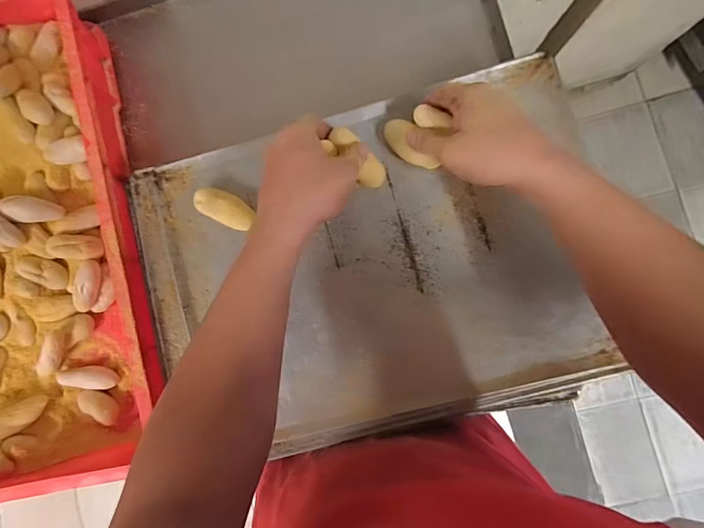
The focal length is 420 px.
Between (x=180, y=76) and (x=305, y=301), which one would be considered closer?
(x=305, y=301)

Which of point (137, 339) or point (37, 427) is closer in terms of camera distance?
point (137, 339)

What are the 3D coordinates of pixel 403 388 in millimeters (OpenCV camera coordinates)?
(53, 134, 463)

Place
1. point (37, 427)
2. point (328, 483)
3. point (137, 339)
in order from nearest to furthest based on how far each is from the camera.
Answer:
point (328, 483), point (137, 339), point (37, 427)

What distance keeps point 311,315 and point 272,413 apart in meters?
0.153

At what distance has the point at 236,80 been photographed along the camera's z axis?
2.124ft

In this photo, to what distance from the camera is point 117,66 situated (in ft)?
1.890

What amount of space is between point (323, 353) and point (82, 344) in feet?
1.161

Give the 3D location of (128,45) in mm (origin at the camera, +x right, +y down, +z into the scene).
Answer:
(-328, -320, 587)

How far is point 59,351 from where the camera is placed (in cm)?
52.9

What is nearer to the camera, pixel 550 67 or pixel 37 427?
pixel 550 67

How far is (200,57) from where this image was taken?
61.5 cm

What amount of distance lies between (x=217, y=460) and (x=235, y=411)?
3.3cm

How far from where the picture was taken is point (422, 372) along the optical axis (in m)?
0.463

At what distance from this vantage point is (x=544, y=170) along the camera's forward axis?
0.361m

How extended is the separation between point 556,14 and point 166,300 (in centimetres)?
100.8

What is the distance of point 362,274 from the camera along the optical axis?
1.533 feet

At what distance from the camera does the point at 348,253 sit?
46.8 centimetres

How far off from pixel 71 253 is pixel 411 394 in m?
0.455

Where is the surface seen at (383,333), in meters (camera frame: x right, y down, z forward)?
(0.032, 0.076, 0.466)

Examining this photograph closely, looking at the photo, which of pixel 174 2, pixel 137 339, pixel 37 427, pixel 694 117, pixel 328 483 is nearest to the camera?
pixel 328 483

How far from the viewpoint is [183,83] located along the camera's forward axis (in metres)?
0.612

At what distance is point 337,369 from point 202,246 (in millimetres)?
205
